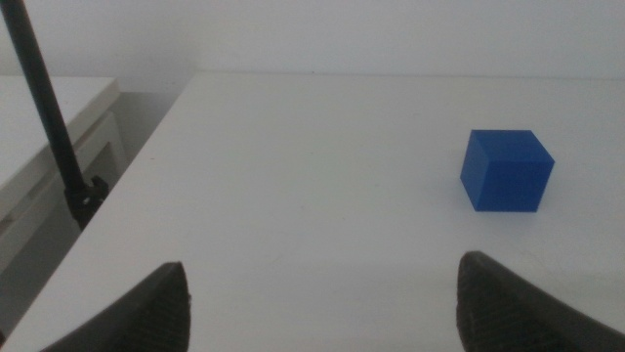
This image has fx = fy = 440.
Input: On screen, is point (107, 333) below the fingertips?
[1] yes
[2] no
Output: 1
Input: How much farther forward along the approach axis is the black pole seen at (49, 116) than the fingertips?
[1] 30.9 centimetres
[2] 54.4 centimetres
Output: 1
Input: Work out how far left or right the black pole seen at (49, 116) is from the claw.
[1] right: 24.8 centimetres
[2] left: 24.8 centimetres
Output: 2
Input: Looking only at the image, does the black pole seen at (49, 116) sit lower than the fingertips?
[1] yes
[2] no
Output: 2
